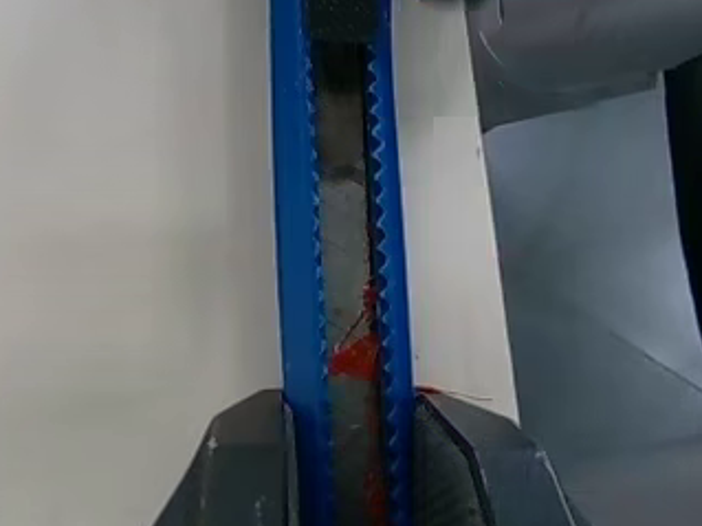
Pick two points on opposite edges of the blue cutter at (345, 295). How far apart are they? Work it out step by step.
Physical size ≈ 1.5 cm
Endpoints: (277, 299), (405, 292)
Size in pixels = √((405 − 277)² + (299 − 292)²) = 128 px
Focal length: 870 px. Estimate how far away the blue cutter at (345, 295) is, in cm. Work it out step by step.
Depth = focal length × physical size / size in pixels = 870 × 1.5 / 128 = 10.2 cm
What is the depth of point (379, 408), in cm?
9.8
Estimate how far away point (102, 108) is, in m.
0.111
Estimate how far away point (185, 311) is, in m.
0.104
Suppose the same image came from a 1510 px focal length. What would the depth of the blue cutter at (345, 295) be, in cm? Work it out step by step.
Depth = focal length × physical size / size in pixels = 1510 × 1.5 / 128 = 17.7 cm
